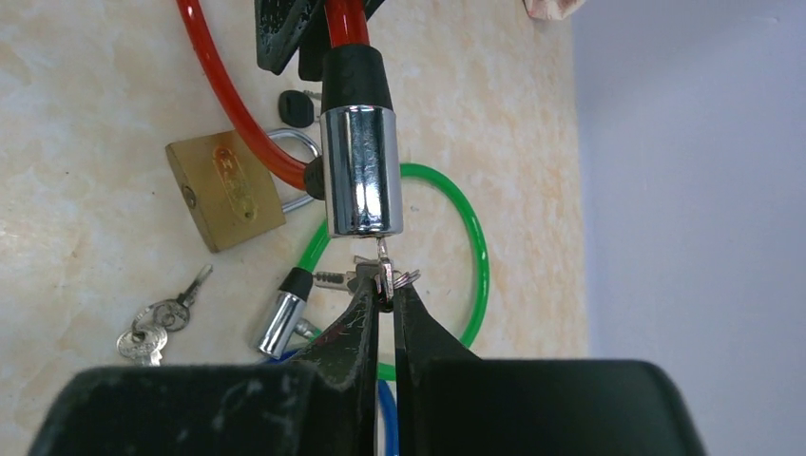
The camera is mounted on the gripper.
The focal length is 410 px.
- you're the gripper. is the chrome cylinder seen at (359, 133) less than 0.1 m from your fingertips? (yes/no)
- yes
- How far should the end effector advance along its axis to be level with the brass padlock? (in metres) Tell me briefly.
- Approx. 0.102 m.
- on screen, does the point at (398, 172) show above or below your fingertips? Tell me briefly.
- The point at (398, 172) appears above the fingertips in the camera image.
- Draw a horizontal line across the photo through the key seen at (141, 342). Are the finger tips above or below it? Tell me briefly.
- In the photo, the finger tips are above the key seen at (141, 342).
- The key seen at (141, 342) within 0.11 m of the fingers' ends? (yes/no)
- no
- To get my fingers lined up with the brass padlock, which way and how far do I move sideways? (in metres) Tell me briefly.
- Around 0.103 m left.
